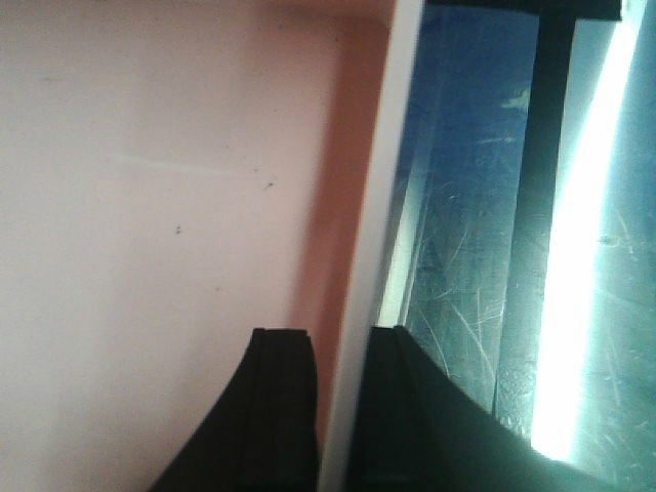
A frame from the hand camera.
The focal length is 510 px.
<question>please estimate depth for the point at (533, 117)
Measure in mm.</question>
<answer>Its depth is about 245 millimetres.</answer>
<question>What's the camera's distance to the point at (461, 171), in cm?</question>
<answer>24.3 centimetres or so.</answer>
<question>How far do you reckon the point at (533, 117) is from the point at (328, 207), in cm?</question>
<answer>That's roughly 12.1 centimetres.</answer>
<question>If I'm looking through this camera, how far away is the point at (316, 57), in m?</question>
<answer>0.197 metres from the camera.</answer>
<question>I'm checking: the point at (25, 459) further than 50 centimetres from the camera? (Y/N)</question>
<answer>N</answer>
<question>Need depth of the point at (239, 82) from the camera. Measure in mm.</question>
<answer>Somewhere near 207 millimetres.</answer>
